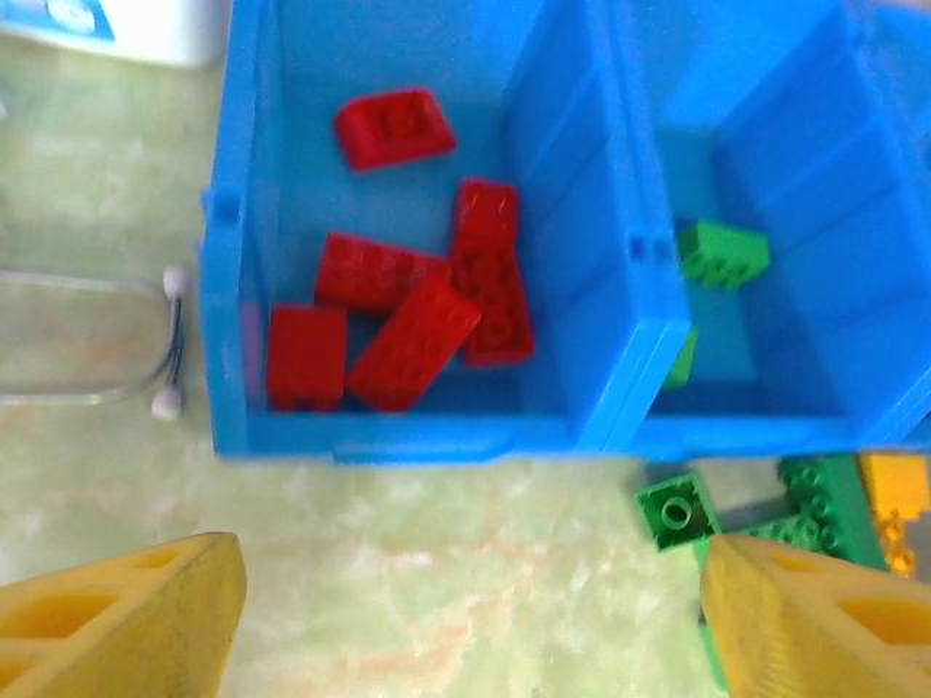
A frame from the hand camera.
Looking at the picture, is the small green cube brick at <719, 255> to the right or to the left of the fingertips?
right
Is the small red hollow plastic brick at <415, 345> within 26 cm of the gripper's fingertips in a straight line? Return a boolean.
true
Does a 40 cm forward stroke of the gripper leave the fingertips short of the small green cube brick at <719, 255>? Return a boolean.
false
